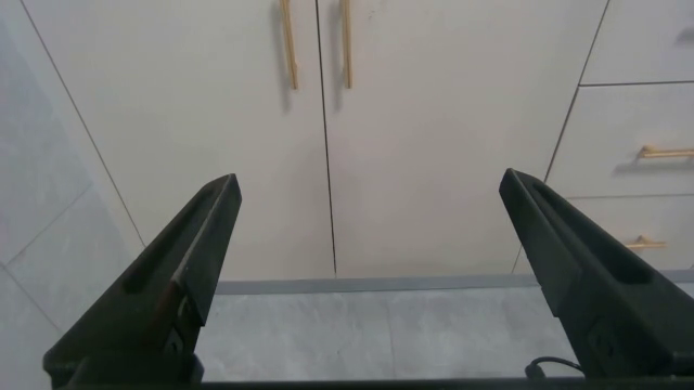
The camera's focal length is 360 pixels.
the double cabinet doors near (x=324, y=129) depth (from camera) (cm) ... 59.1
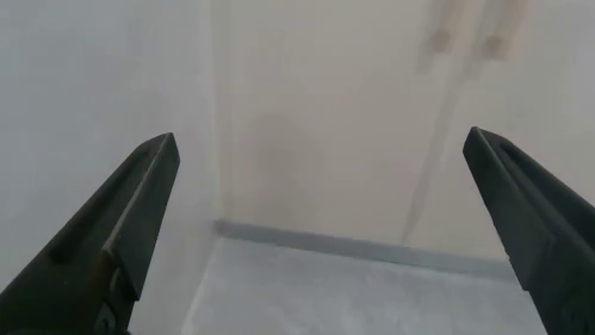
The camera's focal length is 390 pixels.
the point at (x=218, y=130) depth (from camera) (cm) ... 74.9
